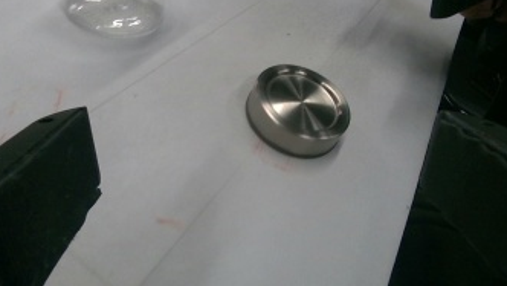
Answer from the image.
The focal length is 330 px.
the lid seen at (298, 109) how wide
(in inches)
The lid seen at (298, 109): about 2.6 in.
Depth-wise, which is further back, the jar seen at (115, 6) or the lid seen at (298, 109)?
The jar is further away.
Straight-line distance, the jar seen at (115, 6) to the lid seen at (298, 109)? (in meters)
roughly 0.172 m
